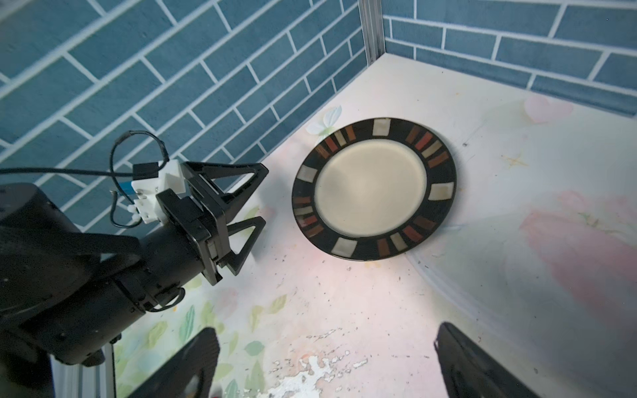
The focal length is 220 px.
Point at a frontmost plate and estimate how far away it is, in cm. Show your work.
Position in the image: (379, 246)
Endpoints: (296, 220), (451, 158)
Apparent span = sqrt((451 - 296)^2 + (220 - 158)^2) = 167 px
True span ≈ 21.9 cm
Depth = focal length * true span / apparent span = 220 * 21.9 / 167 = 28.9 cm
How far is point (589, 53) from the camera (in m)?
0.28
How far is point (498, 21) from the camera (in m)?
0.33
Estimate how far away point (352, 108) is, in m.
0.44
